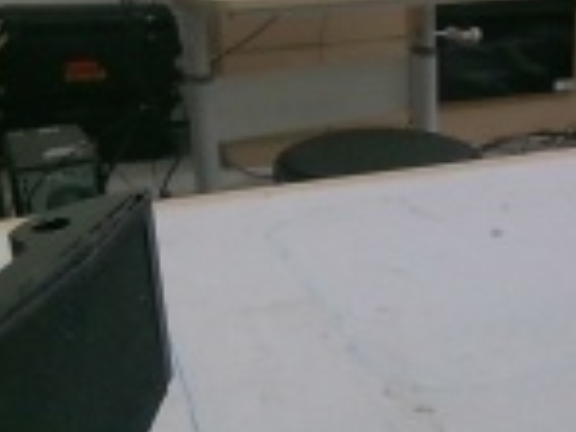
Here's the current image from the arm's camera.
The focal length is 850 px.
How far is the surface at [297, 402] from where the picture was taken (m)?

0.249 m

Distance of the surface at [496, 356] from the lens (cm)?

26.3 cm

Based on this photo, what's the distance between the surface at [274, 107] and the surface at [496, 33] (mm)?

1029 mm

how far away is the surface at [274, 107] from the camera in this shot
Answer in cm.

196.1 cm

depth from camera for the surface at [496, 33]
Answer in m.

2.638 m

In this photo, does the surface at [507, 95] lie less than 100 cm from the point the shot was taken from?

no

